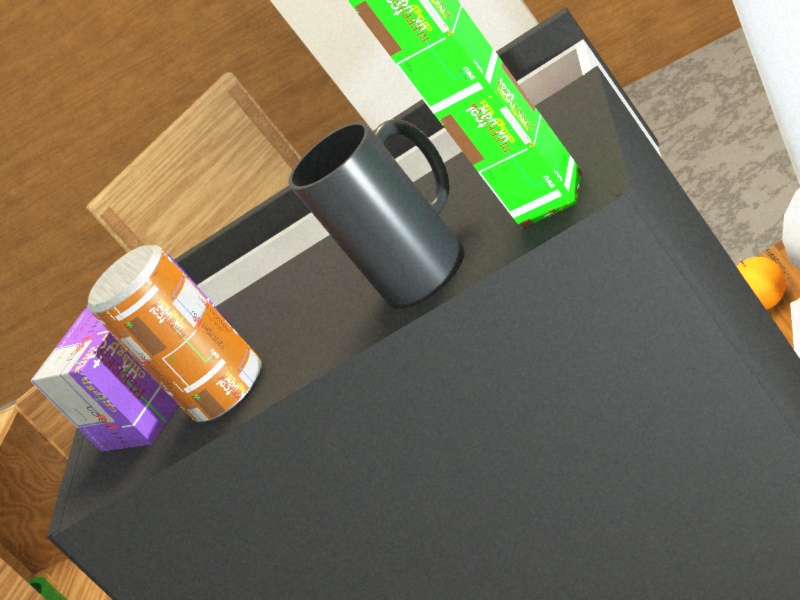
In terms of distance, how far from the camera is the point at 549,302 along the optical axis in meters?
1.082

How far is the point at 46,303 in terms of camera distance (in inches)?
197.95

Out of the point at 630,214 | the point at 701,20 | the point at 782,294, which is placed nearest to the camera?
the point at 630,214

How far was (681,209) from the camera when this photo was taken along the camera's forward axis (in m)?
1.194

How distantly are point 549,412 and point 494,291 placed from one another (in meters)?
0.107

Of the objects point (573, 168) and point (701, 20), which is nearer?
point (573, 168)

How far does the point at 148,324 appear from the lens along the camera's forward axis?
3.652ft

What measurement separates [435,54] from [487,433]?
0.279 meters

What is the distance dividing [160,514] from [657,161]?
0.452 m

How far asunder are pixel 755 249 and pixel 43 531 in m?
1.655

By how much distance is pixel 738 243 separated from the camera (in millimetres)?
3388

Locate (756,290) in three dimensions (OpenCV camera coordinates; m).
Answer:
(0.383, -0.010, 1.741)

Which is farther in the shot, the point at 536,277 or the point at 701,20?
the point at 701,20

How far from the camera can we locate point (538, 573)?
1.206 metres

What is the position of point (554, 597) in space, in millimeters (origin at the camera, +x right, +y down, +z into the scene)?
(116, 224, 1218)

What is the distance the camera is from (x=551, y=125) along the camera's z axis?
118.2 centimetres

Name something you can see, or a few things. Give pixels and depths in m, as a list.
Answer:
- mug (381, 210): 1.068 m

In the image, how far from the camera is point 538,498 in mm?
1169
